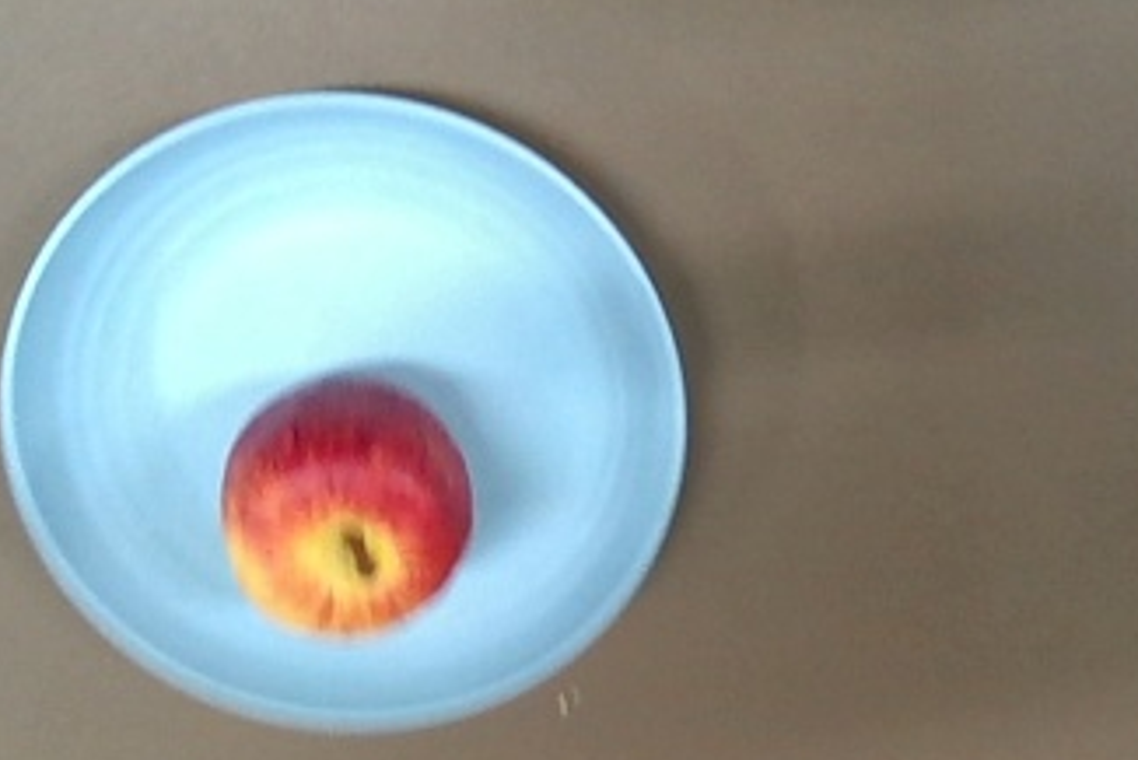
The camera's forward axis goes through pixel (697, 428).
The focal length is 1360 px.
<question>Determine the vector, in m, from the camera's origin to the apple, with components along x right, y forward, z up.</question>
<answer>(-0.095, 0.371, -0.022)</answer>
